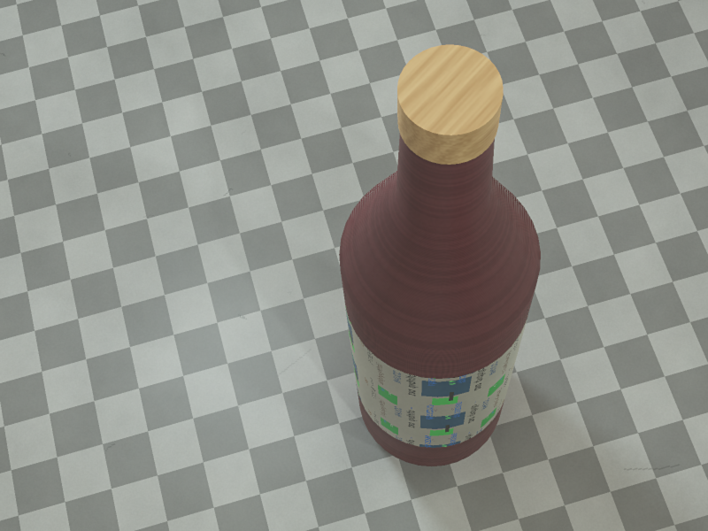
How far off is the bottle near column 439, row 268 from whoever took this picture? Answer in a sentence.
I'd say 38.0 cm.
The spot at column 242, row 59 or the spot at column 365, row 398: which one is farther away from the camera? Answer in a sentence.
The spot at column 242, row 59 is further.
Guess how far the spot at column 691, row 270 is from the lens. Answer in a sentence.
The spot at column 691, row 270 sits about 61.5 cm away.
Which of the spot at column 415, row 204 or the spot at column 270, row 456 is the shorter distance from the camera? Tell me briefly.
Going with the spot at column 415, row 204.
